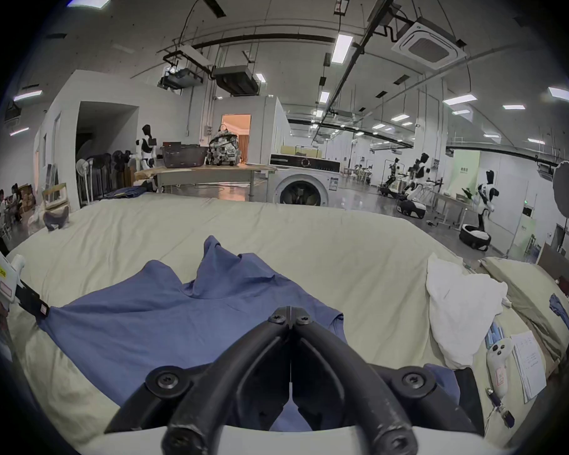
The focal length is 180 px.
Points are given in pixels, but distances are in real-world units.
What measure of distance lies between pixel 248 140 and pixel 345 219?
618.3 cm

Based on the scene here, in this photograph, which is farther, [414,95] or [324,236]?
[414,95]

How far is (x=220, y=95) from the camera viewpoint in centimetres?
525.2

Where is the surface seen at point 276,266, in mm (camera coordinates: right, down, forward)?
(-18, 93, 413)

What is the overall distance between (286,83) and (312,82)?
109.6 centimetres

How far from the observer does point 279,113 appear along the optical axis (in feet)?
19.534

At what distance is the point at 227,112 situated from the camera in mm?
5460

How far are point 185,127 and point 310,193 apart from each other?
20.040ft

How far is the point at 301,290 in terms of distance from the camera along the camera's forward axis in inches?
12.97

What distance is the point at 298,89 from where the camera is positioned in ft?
19.965

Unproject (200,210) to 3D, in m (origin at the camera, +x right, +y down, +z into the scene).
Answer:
(-0.375, -0.074, 0.734)

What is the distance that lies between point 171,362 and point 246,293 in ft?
0.611

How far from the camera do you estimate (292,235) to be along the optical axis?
58.1 cm

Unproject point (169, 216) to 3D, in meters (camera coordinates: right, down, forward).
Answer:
(-0.479, -0.047, 0.643)

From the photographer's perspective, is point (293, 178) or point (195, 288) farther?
point (293, 178)

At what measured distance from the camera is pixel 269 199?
4.968 ft

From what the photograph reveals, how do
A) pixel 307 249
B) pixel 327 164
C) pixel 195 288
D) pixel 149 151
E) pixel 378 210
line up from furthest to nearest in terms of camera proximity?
pixel 378 210
pixel 149 151
pixel 327 164
pixel 307 249
pixel 195 288

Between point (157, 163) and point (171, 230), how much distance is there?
5588 mm

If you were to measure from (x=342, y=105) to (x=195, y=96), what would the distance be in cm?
588.5

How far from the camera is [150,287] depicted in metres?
0.284

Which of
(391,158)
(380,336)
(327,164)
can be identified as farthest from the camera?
(391,158)

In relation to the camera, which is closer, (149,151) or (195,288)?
(195,288)

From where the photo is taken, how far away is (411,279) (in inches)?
14.76
